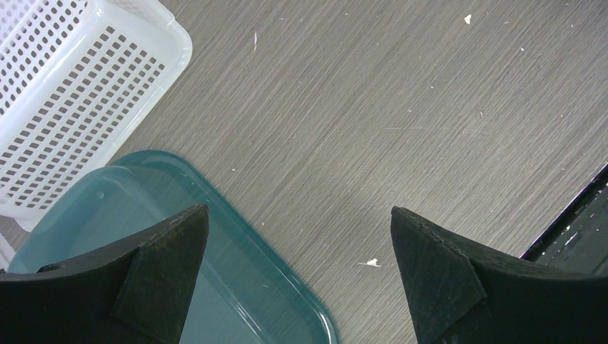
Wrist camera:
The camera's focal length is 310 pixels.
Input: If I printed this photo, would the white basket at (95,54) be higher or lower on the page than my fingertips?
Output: Higher
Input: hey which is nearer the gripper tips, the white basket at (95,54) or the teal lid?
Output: The teal lid
